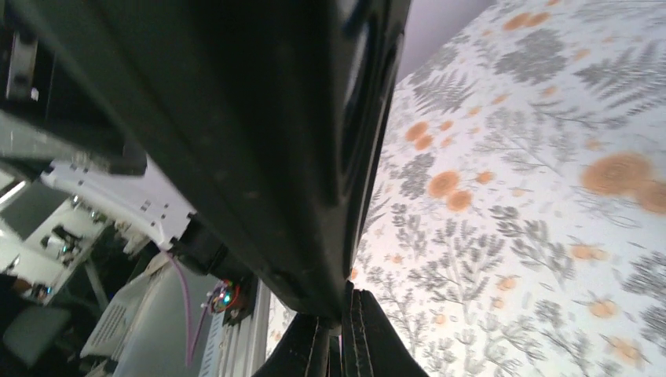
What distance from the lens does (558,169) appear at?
32.5 cm

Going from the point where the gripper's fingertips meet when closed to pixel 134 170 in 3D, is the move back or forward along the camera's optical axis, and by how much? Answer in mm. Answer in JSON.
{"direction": "forward", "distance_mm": 57}

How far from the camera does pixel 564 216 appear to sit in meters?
0.293

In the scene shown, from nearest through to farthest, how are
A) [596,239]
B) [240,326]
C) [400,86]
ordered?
1. [596,239]
2. [240,326]
3. [400,86]

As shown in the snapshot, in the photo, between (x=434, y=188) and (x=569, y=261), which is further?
(x=434, y=188)

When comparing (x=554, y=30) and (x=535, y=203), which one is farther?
(x=554, y=30)

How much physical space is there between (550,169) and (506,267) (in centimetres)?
11.2

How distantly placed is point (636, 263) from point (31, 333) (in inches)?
147.59

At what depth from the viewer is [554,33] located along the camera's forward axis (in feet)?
1.492

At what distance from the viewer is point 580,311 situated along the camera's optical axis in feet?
0.795

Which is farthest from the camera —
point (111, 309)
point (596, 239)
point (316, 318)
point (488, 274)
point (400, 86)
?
point (111, 309)

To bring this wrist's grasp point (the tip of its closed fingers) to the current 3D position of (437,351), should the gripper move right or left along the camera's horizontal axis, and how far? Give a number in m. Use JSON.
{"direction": "right", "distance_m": 0.089}

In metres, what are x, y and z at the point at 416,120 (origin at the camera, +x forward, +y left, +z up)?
(0.559, -0.136, 0.118)

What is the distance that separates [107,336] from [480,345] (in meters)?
1.488

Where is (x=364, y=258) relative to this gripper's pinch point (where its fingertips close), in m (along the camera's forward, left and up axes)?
(0.345, -0.037, -0.053)

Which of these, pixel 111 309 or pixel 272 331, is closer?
pixel 272 331

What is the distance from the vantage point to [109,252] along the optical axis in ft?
10.755

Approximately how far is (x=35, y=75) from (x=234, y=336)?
45.9 cm

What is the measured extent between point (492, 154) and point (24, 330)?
3.687m

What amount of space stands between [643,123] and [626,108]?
0.091ft

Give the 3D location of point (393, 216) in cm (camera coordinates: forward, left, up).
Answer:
(45.2, -7.8, -3.3)

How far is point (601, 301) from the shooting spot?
0.237 metres

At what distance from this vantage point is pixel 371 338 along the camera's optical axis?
66 mm

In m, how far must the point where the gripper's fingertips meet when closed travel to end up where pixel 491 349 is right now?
0.231

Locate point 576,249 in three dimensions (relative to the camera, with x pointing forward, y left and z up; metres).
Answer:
(0.270, -0.195, -0.047)

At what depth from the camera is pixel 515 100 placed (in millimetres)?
425

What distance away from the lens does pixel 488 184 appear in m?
0.375
